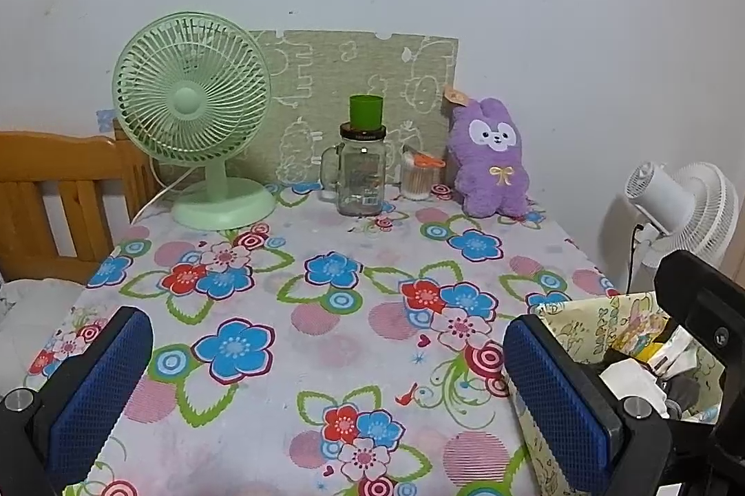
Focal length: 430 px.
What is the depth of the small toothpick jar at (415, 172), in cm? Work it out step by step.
Physical span ≈ 7.7 cm
Edge pixels: (400, 171), (442, 176)
Span in pixels = √((442 - 400)² + (176 - 171)²) = 42 px
Distance from the camera = focal length × physical span / span in pixels = 430 × 7.7 / 42 = 78.8 cm
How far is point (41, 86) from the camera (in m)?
0.699
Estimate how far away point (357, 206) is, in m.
0.673
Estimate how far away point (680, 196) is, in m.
0.647
